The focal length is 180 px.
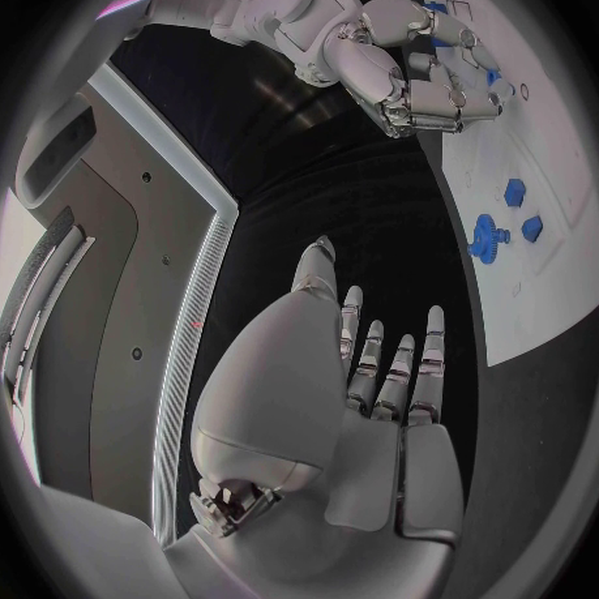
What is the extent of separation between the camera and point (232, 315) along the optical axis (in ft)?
4.074

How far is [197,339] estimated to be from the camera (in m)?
1.427

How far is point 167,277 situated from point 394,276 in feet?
5.265

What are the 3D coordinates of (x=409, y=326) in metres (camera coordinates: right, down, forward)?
(0.402, 0.081, 0.572)

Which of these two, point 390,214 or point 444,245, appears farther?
point 390,214

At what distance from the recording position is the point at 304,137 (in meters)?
1.071

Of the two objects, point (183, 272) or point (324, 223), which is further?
point (183, 272)

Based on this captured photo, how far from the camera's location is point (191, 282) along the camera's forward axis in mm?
1430

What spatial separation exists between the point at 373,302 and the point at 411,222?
1.144 ft

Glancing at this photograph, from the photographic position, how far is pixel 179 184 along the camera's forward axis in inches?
49.67

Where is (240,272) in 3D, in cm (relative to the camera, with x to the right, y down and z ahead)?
(-46.5, -17.4, 135.2)

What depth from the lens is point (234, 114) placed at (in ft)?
3.249

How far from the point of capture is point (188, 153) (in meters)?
1.259

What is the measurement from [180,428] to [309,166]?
2022mm

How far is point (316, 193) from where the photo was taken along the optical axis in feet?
3.619

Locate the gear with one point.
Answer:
(486, 235)

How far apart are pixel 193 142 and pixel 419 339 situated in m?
2.042

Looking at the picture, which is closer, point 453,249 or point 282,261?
point 453,249
